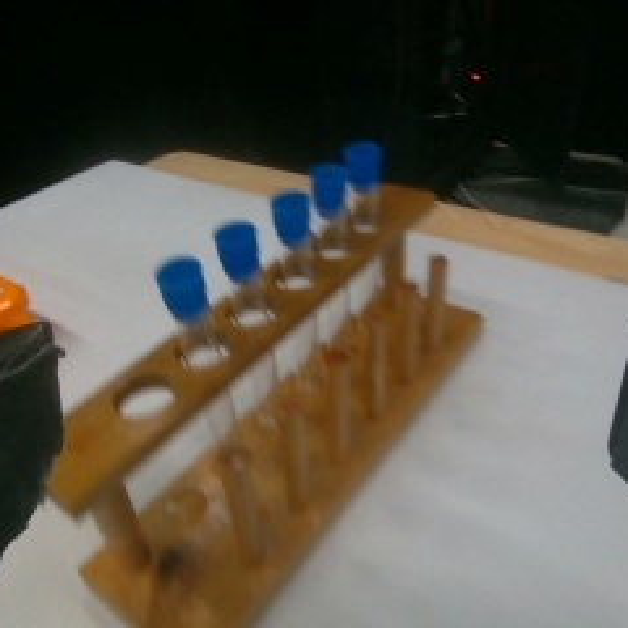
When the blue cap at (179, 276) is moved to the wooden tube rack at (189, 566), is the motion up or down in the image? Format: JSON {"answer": "down"}
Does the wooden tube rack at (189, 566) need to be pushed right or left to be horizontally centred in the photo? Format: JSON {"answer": "right"}
